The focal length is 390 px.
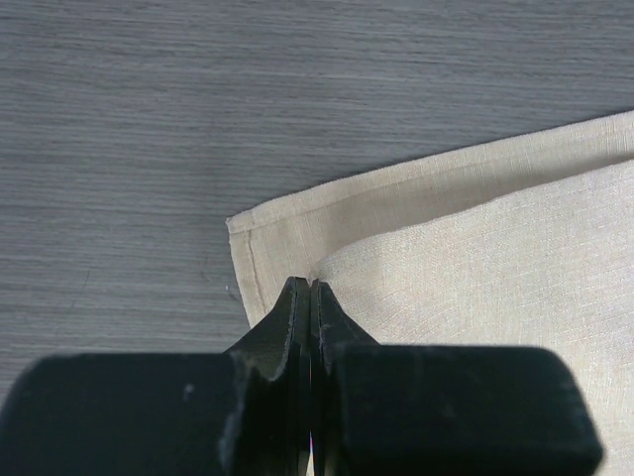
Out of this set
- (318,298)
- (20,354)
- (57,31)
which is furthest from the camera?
(20,354)

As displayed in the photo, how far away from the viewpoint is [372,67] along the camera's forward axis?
193 millimetres

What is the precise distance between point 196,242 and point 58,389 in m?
0.177

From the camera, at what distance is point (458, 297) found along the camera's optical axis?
0.202 m

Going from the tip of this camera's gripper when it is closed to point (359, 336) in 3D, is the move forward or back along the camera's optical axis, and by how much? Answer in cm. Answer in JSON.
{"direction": "back", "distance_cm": 6.0}

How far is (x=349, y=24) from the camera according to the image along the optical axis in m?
0.190

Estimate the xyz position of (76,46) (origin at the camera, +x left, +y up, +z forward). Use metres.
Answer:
(0.119, 0.095, 0.189)

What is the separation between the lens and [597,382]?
0.214 m

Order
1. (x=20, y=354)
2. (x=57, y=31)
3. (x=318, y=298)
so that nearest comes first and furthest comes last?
(x=318, y=298) < (x=57, y=31) < (x=20, y=354)

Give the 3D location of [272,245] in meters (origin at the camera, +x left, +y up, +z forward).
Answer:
(0.024, -0.003, 0.204)

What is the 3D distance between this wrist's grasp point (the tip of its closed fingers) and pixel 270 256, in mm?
60

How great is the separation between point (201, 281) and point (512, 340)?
0.170m

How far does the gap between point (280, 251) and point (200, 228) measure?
0.043m

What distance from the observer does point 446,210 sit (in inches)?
8.01

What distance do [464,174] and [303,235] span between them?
0.089 meters

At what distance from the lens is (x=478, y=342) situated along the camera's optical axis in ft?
0.678

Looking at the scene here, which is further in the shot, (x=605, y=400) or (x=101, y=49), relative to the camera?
(x=605, y=400)

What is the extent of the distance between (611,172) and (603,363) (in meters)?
0.105

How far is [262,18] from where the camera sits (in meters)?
0.189

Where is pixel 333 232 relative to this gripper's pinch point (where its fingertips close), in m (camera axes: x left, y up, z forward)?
(-0.011, 0.022, 0.054)

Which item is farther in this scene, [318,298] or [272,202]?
[272,202]

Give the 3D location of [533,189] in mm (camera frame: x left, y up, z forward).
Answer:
(-112, 26, 201)

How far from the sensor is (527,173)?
0.201m

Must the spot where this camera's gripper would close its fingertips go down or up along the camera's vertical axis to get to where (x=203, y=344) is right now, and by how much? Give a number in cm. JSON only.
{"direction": "down", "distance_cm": 3.8}

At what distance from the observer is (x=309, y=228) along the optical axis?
0.666ft

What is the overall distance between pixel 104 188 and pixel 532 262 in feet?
0.742
